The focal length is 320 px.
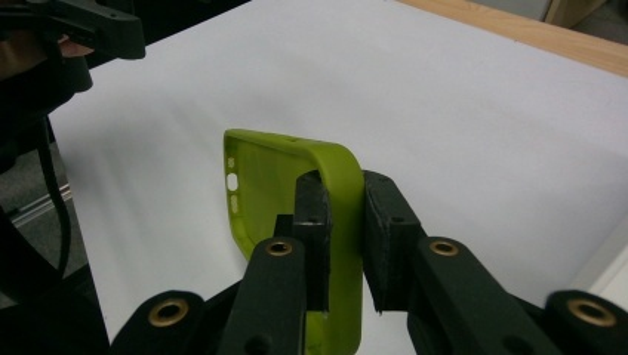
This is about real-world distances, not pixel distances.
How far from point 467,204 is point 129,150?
34.5 cm

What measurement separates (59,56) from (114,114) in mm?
221

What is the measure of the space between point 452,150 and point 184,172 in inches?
10.13

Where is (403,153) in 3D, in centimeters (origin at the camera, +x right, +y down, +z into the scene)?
(8.3, -2.2, 29.6)

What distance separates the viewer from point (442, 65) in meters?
0.371

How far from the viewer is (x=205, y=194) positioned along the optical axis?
0.981 ft

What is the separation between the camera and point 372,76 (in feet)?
1.240

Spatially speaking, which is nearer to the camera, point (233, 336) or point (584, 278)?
point (233, 336)

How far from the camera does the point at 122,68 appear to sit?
1.587 ft

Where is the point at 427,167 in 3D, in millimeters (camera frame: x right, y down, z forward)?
(99, -8, 281)

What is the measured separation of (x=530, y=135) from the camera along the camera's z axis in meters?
0.286

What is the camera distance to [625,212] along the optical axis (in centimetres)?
22.8

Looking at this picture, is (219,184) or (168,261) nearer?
(168,261)

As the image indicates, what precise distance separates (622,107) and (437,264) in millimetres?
354

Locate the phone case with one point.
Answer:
[270,184]

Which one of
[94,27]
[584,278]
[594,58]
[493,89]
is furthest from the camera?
[594,58]

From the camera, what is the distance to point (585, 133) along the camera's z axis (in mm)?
278

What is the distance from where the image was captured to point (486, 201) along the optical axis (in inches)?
9.86
